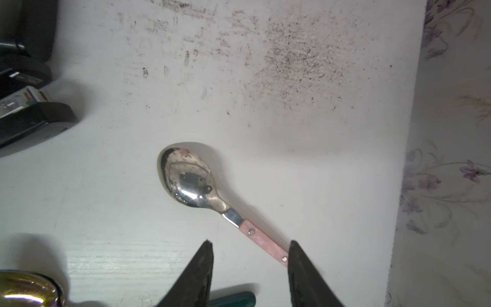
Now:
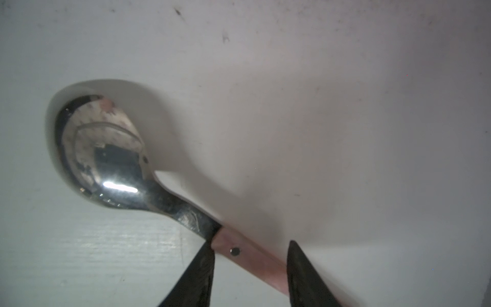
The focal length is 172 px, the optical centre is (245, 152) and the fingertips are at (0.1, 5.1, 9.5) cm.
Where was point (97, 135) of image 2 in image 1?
[180, 168]
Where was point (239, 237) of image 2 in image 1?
[253, 226]
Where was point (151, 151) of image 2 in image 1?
[212, 176]
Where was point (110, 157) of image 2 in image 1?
[187, 178]
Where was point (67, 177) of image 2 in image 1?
[165, 186]
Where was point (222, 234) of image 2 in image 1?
[245, 223]
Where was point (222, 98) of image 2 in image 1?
[246, 153]
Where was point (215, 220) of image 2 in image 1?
[241, 215]
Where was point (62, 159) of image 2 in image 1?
[164, 177]
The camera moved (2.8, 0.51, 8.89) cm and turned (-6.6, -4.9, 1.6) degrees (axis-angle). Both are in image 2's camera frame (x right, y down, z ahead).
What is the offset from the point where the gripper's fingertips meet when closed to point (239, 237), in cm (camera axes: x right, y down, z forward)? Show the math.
In image 1: (253, 226)
Lens distortion: small, but non-square pixels can throw off triangulation
Depth ≈ 9.0 cm
Right of the camera ≈ -0.3 cm
Down from the camera ≈ 4.1 cm
From the fingertips = (right, down, depth) - fingertips = (-0.3, 4.1, 9.0) - (0.1, 5.1, 9.5) = (-0.4, -1.0, -0.5) cm
If I closed now, would that point be between the fingertips? maybe
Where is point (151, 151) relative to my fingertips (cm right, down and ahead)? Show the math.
In image 1: (212, 176)
Lens distortion: small
With the camera's turn undone = (212, 176) rotated by (6.6, 4.9, -1.6) degrees = (228, 157)
Disparity in x = 228 - 151 = 77 px
Pixels from centre = 228 - 245 = -17 px
Depth = (focal length * move right - pixels from centre * move ahead) / disparity = (172 * 2.8 - (-17) * 8.89) / 77 = (481.6 - (-151.13)) / 77 = 632.73 / 77 = 8.2 cm
Right of the camera = (x - centre x) * depth / focal length = (151 - 245) * 8.2 / 172 = -4.5 cm
Down from the camera = (y - centre y) * depth / focal length = (151 - 152) * 8.2 / 172 = 0.0 cm
From the fingertips = (right, down, depth) - fingertips = (-4.5, 0.0, 8.2) - (0.1, 5.1, 9.5) = (-4.6, -5.1, -1.3) cm
If I closed now, would that point be between the fingertips? no
